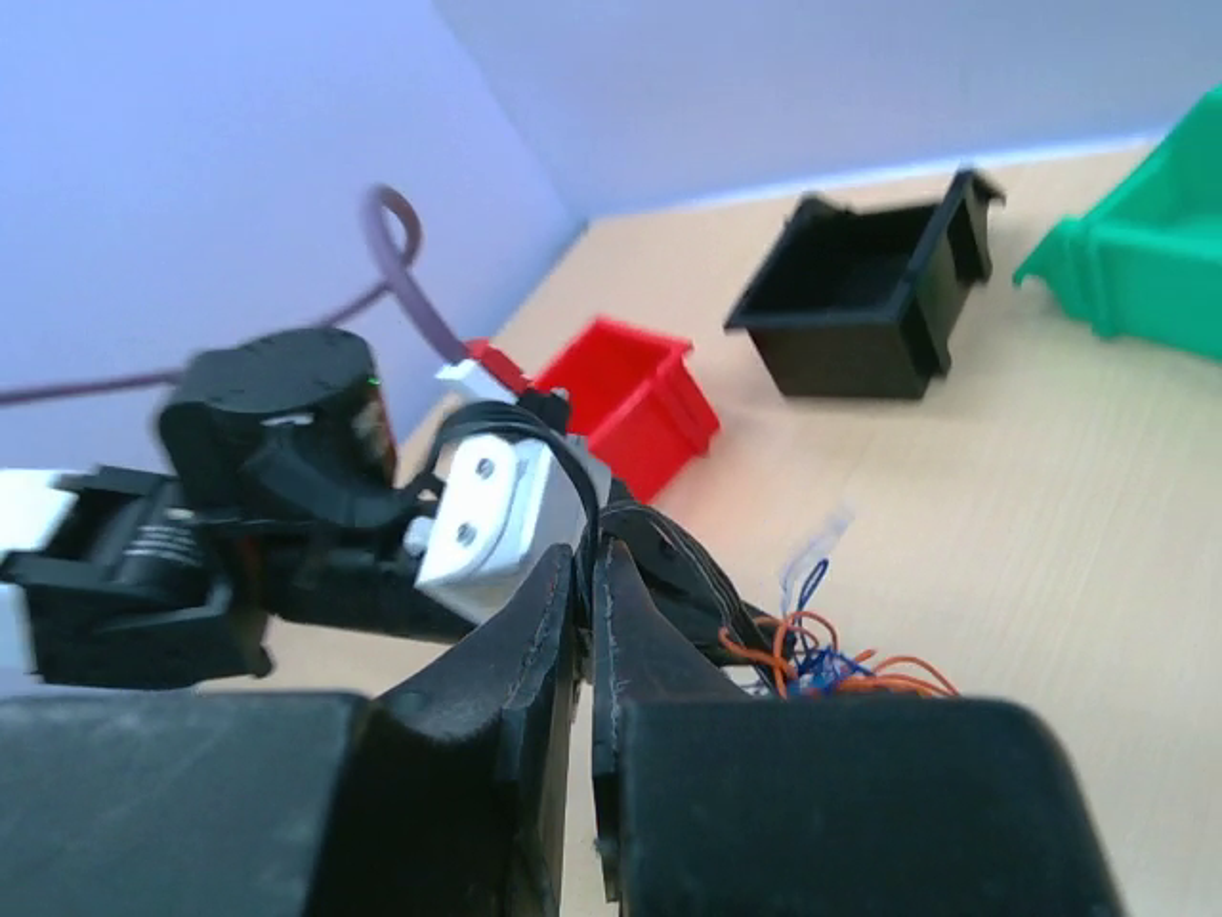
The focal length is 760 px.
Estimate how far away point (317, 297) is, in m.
0.77
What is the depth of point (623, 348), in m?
0.57
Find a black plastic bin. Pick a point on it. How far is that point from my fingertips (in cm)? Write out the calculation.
Where the fingertips would meet: pixel (588, 561), depth: about 14.9 cm
Black plastic bin: pixel (842, 314), depth: about 43.1 cm
Ahead = object depth - fingertip depth = 43.1 - 14.9 = 28.2 cm
Right of the fingertips: about 13.6 cm
Down from the fingertips: about -10.5 cm
Straight-line distance = sqrt(ahead^2 + right^2 + down^2) = sqrt(28.2^2 + 13.6^2 + (-10.5)^2) = 33.0 cm
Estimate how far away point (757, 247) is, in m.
0.69
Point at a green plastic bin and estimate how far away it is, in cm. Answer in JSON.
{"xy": [1135, 266], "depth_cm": 36.7}
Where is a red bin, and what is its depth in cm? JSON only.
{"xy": [642, 411], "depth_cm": 49.3}
